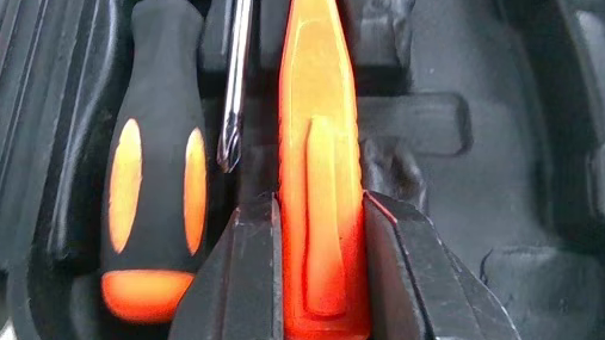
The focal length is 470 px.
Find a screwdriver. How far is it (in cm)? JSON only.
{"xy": [320, 171], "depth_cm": 8.9}
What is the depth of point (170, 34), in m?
0.116
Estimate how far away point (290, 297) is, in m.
0.083
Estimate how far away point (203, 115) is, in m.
0.116
